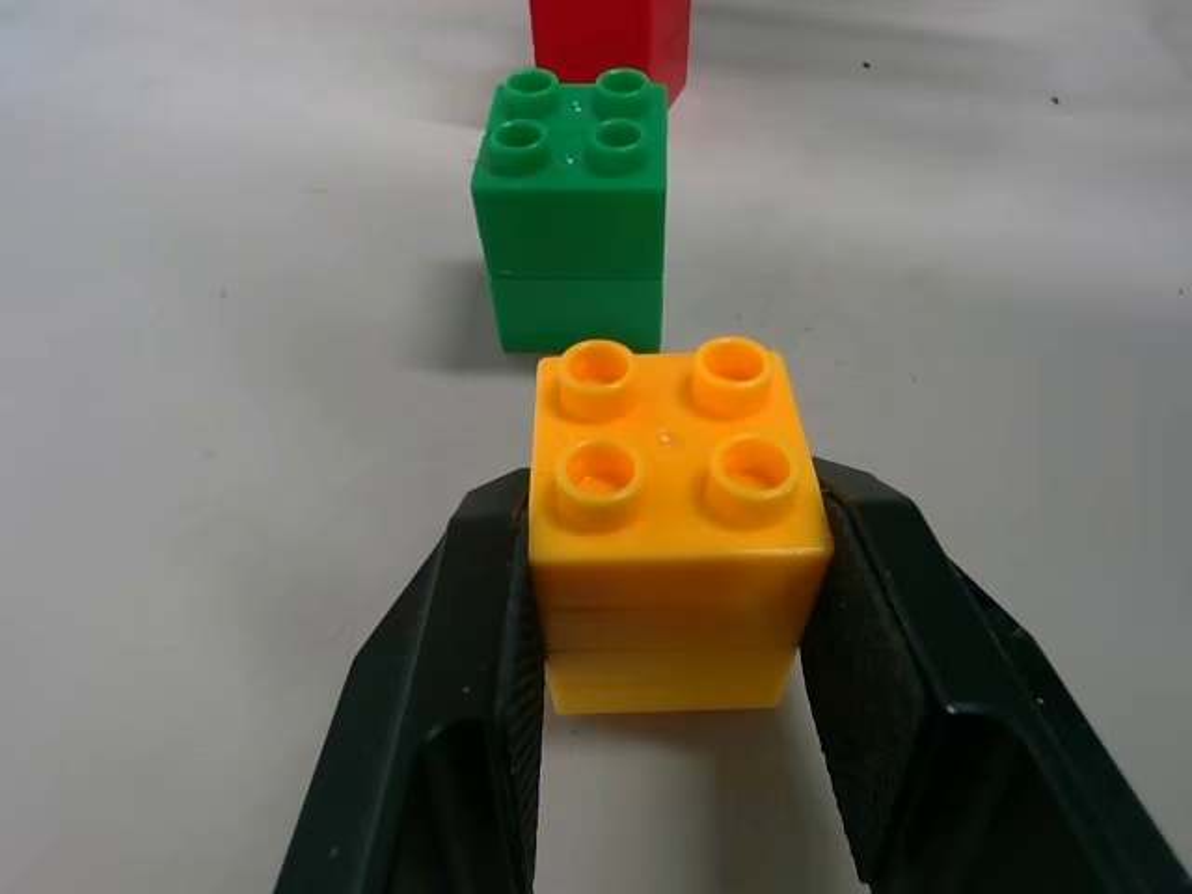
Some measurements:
<question>How far is the green cube located at (568, 216) from where the picture was taken, in cm?</question>
<answer>11.7 cm.</answer>
<question>Can the hand, opened 1.3 cm, get around the green cube located at (568, 216)? Answer yes or no.</question>
<answer>No.</answer>
<question>Distance of the yellow-orange cube located at (677, 524) from the lens, in cm?</question>
<answer>7.6 cm.</answer>
